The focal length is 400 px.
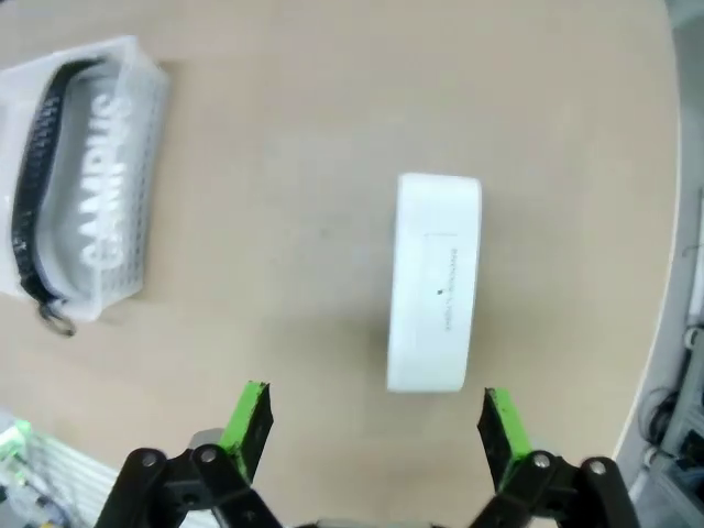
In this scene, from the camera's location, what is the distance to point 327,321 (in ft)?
0.99

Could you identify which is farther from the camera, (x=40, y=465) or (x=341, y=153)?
(x=40, y=465)

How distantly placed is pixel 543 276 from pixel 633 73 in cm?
20.6

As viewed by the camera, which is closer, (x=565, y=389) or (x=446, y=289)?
(x=446, y=289)

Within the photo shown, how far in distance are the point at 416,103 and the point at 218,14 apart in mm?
195

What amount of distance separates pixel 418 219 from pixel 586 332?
18.4 cm

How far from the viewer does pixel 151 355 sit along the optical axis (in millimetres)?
327

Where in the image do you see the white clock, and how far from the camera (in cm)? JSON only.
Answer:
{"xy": [435, 281], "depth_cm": 23.3}

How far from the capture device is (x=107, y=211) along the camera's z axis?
0.851 feet

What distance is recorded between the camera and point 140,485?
3.05 inches

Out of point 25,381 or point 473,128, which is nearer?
point 473,128

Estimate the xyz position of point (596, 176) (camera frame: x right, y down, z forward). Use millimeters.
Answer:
(196, -76, 271)

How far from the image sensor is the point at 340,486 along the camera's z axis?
0.32 m

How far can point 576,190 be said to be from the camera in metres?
0.27

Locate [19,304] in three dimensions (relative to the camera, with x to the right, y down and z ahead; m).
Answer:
(-0.389, 0.038, 0.345)

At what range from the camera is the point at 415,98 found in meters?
0.28

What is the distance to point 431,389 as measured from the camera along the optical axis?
246 millimetres

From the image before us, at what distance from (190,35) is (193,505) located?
1.169 feet
